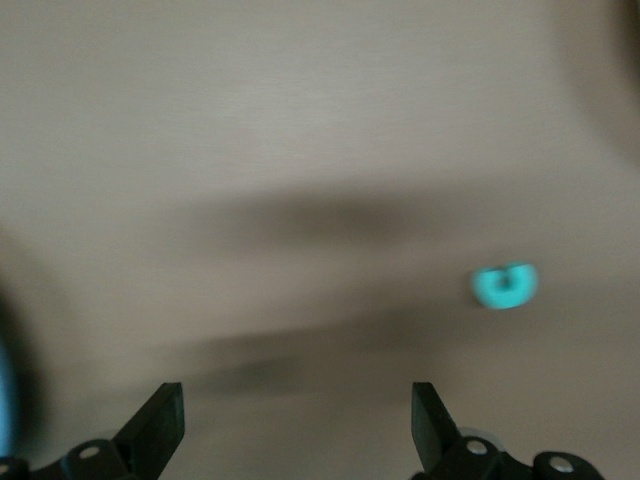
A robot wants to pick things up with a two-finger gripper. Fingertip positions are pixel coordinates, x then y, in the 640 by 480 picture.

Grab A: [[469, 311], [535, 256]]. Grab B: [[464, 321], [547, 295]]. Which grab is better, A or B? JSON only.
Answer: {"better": "A", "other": "slips"}

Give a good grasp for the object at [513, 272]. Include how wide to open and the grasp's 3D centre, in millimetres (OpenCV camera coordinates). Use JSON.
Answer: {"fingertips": [[473, 319], [530, 245]], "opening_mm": 47, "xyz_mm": [91, 20, 197]}

